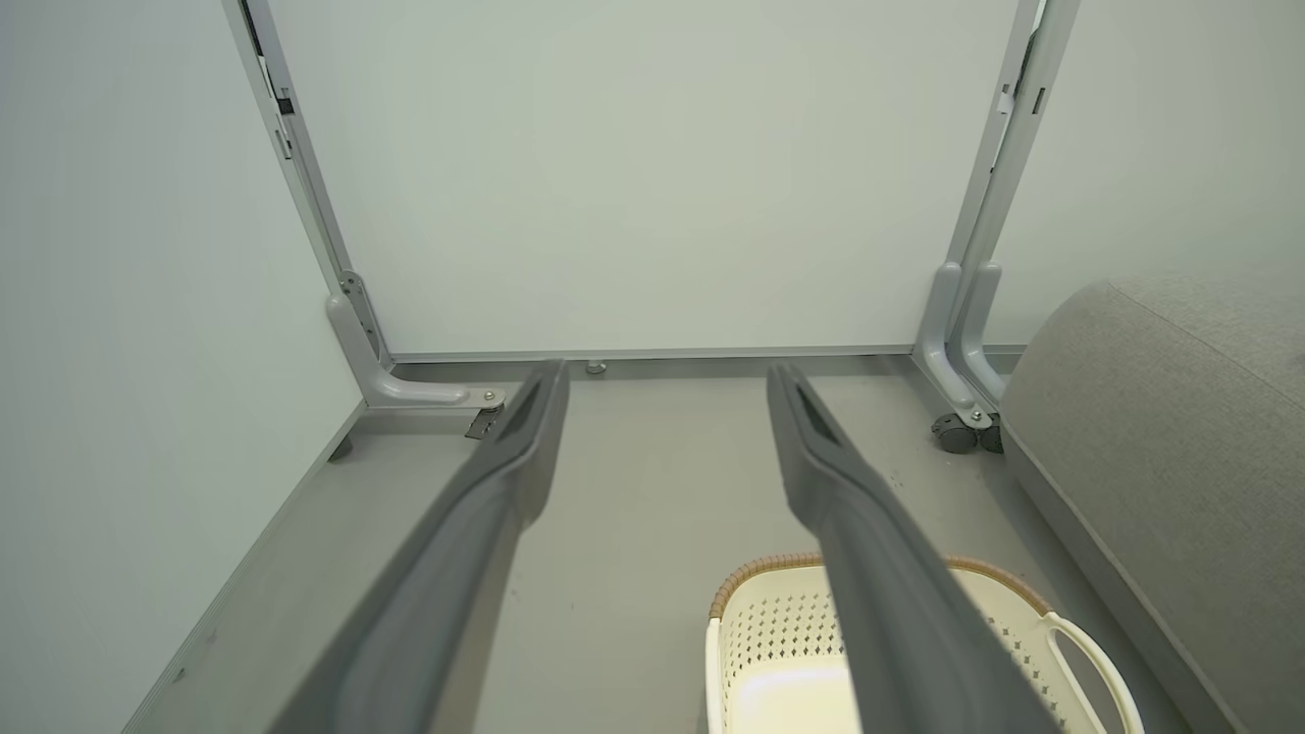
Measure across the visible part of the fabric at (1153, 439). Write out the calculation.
True span ≈ 39.0 cm
Edges: (1153, 278), (1153, 667)
Apparent span = 667 − 278 = 389 px
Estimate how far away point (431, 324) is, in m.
0.841
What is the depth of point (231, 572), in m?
0.511
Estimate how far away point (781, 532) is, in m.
0.657
